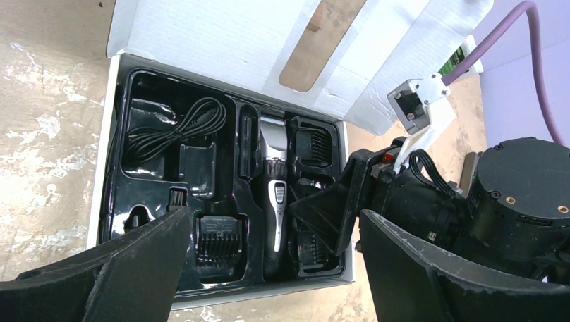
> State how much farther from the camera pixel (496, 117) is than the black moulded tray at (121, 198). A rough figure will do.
633 mm.
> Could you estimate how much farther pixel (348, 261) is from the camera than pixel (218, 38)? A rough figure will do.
88 mm.
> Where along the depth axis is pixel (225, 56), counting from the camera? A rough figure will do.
283 mm.
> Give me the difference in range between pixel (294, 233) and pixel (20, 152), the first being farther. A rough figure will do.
87 mm.
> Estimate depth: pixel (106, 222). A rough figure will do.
228 mm.
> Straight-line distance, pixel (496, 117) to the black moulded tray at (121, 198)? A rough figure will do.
993 mm.
